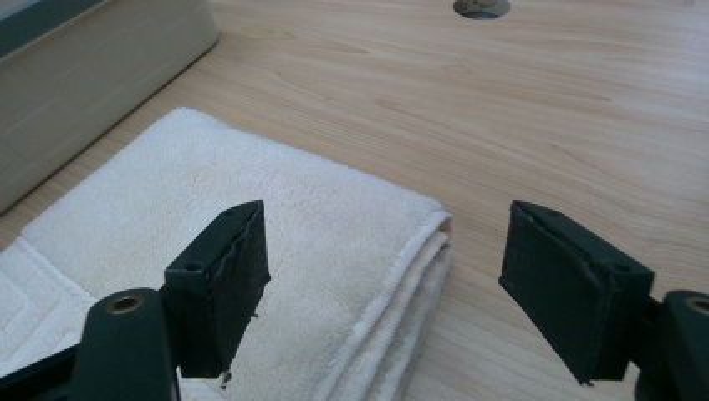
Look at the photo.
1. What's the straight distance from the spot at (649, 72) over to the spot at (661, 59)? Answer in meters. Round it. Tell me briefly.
The spot at (649, 72) and the spot at (661, 59) are 0.02 m apart.
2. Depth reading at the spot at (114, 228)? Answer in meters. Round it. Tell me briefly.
From the viewpoint of this photo, the spot at (114, 228) is 0.15 m away.
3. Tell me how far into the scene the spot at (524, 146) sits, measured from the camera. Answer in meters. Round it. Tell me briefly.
The z-distance from the camera to the spot at (524, 146) is 0.22 m.
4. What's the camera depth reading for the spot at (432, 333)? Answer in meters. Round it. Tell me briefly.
The spot at (432, 333) lies at roughly 0.16 m from the camera.
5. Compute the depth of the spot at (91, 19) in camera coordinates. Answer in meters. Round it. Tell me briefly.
Along the camera's viewing axis, the spot at (91, 19) is 0.22 m out.
